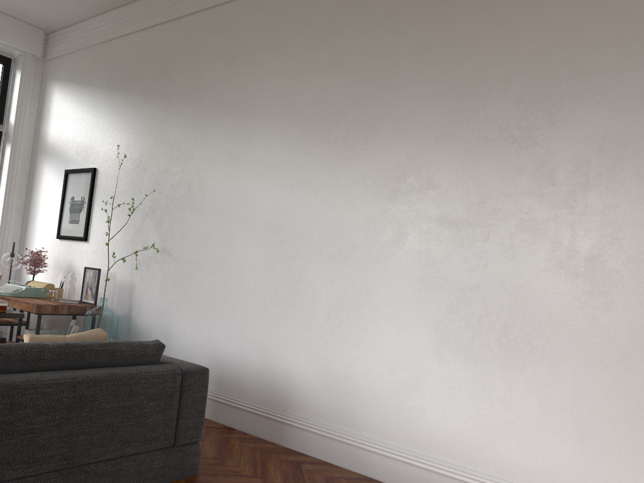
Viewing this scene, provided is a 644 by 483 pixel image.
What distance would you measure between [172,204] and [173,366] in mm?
2368

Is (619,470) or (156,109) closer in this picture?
(619,470)

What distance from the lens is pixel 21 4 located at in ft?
20.8

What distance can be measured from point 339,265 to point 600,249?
5.60 feet

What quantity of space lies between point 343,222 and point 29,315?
14.1 feet

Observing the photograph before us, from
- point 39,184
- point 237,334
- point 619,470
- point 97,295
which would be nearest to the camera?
point 619,470

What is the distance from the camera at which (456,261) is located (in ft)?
11.3

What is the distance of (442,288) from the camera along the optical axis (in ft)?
11.5

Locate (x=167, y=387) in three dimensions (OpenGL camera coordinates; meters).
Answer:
(-0.87, -0.75, -3.14)

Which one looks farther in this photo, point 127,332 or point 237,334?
point 127,332

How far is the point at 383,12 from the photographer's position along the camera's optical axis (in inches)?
157

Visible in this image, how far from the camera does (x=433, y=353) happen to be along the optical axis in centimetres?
349

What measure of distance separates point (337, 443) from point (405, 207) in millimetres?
1677

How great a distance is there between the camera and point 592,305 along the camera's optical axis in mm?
2962

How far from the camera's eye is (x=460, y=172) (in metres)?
3.50

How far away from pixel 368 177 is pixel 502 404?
1.73 metres

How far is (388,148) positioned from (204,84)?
2.19 meters

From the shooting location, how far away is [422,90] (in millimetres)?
3732

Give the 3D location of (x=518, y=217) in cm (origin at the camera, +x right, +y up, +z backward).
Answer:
(115, 21, -325)

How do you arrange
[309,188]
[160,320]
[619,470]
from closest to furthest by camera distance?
[619,470]
[309,188]
[160,320]

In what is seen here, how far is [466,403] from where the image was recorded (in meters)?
3.33

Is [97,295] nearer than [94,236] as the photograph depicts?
Yes

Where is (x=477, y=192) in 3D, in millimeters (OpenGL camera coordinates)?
(951, 378, -3422)
